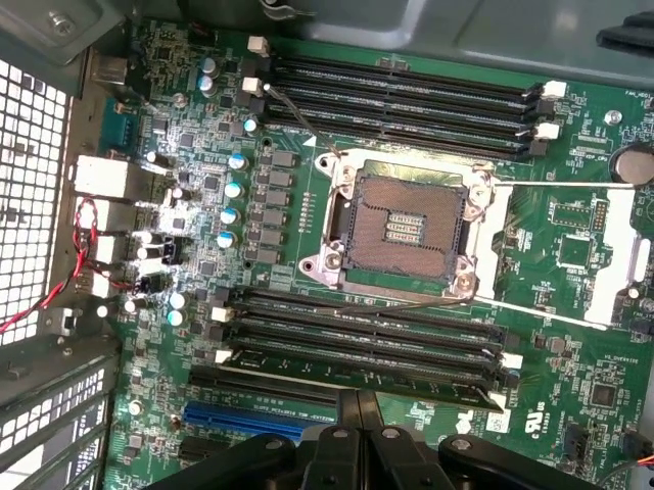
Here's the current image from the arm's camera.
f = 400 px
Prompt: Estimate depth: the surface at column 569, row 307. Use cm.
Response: 21.5

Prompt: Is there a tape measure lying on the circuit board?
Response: No, there isn't.

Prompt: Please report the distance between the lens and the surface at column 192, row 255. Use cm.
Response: 22.1

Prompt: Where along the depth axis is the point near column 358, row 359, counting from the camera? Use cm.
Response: 21.9

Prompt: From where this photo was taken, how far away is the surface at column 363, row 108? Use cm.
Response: 21.2

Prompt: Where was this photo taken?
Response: It looks like the inside of an open metal computer case with mesh vents on the left.

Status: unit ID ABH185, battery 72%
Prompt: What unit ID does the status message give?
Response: ABH185

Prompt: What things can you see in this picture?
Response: I can see a green motherboard with a CPU socket, black memory slots, a blue expansion slot, red and black wires, and a black gripper.

